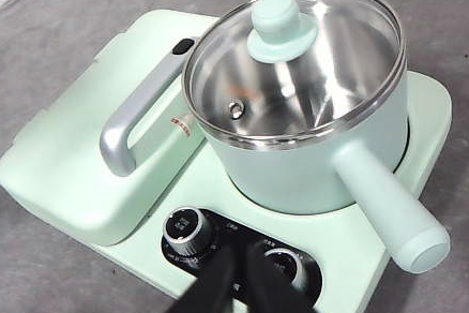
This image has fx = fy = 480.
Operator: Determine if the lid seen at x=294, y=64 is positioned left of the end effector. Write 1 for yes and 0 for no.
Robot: 0
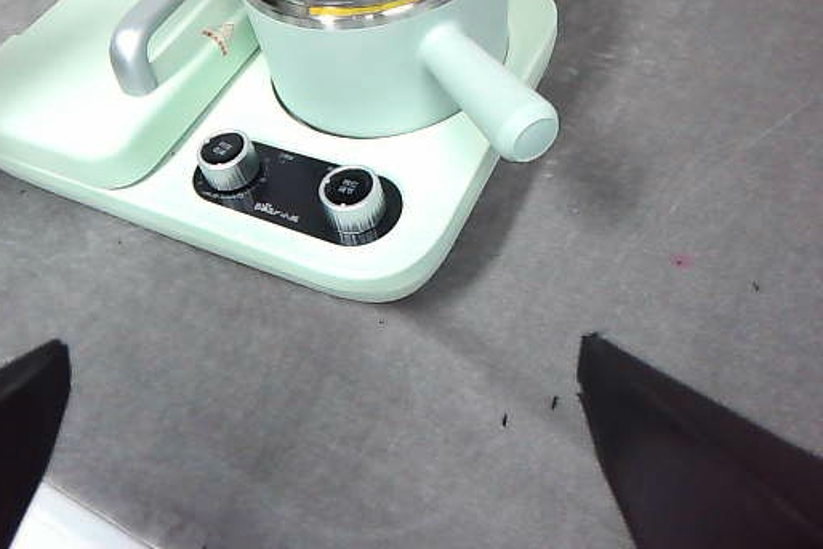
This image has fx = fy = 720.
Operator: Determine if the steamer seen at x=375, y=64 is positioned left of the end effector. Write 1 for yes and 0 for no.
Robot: 0
